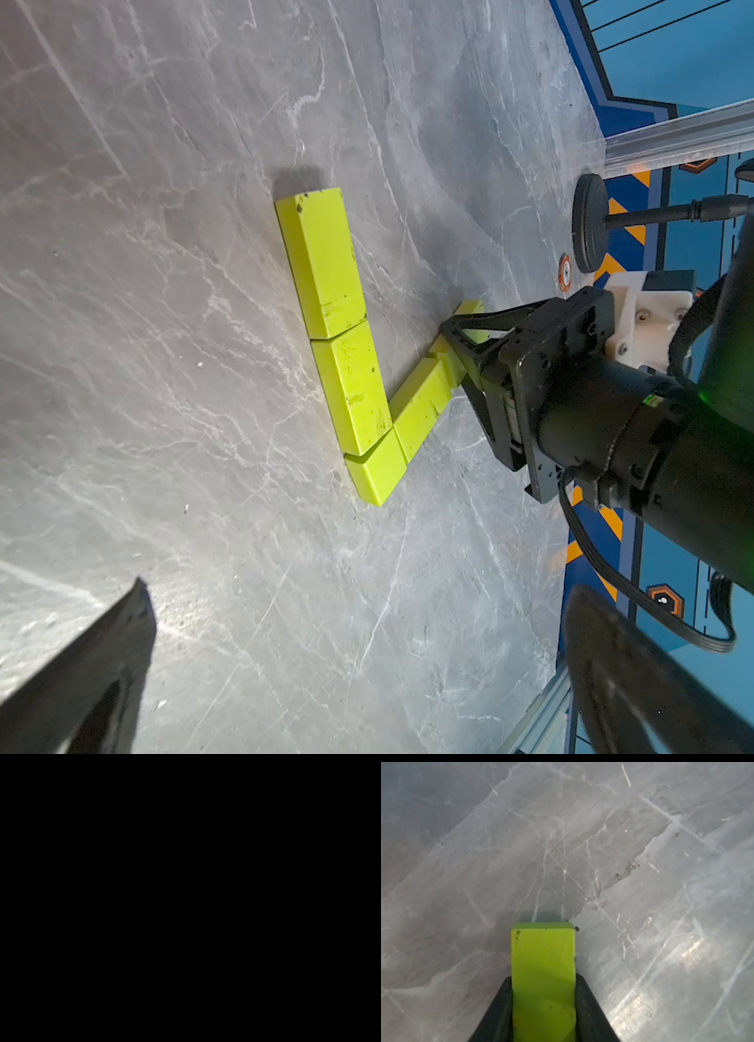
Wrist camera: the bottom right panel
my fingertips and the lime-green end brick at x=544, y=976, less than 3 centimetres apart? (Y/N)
Y
